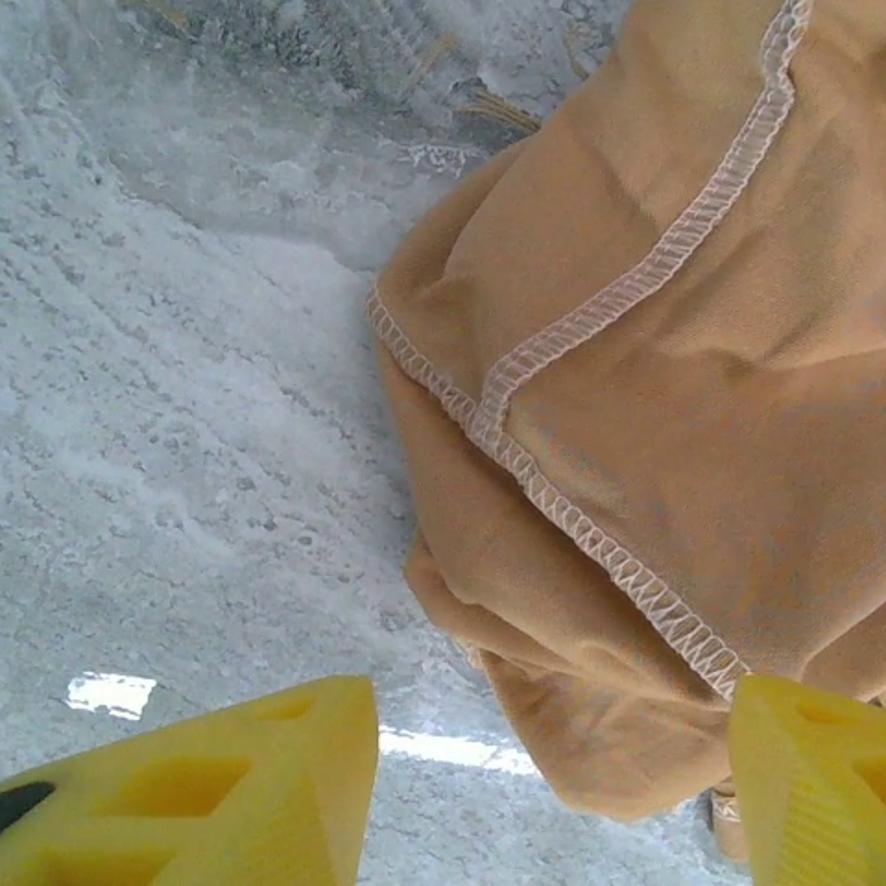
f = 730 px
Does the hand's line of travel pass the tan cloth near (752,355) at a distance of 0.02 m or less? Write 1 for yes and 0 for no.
0
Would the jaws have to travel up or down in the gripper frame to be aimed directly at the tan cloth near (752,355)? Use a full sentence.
To aim directly at the tan cloth near (752,355), the end effector must shift, in its own frame, up.
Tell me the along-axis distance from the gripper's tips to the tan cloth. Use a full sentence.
Moving straight along its axis, the tool tip reaches the level of the tan cloth after 0.055 m.
